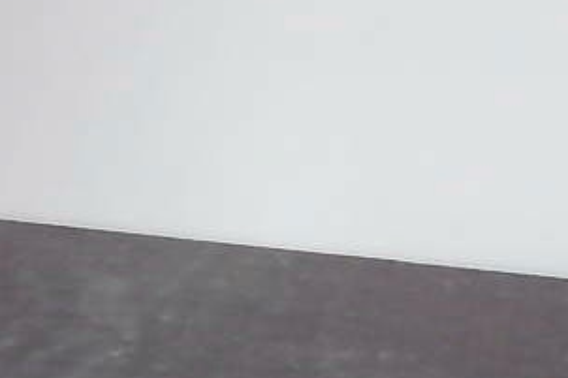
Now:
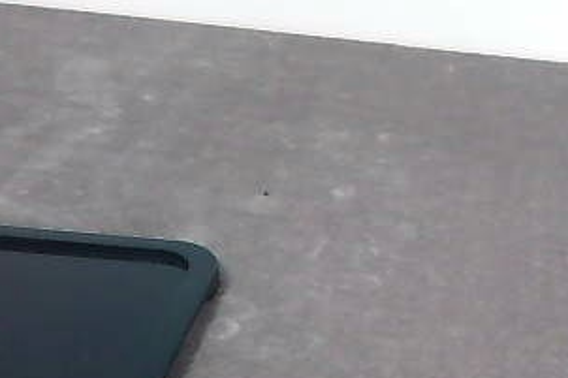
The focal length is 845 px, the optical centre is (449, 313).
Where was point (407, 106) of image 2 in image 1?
[407, 323]
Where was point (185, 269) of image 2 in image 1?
out of view
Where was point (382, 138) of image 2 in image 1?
[383, 356]
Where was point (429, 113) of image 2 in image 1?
[428, 331]
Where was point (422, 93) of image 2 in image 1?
[421, 309]
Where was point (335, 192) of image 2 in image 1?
out of view
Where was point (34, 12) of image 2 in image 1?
[65, 233]
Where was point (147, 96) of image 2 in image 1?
[165, 317]
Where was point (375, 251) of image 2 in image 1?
out of view
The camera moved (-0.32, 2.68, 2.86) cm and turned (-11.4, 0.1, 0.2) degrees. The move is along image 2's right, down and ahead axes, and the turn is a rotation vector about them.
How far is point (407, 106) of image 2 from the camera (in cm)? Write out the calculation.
In image 1: (407, 323)
Lens distortion: small
Without the rotation = (407, 323) rotated by (11.4, -0.1, -0.2) degrees = (404, 153)
Parallax in y = 153 - 106 = 47 px
Pixels from centre = 153 - 313 = -160 px
Depth = (focal length · move down - pixels from centre · move ahead) / parallax = (845 · 2.68 - (-160) · 2.86) / 47 = (2264.6 - (-457.6)) / 47 = 2722.2 / 47 = 57.9 cm
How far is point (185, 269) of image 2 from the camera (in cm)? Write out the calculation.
In image 1: out of view, so can't triangulate
Estimated depth ≈ 37.7 cm
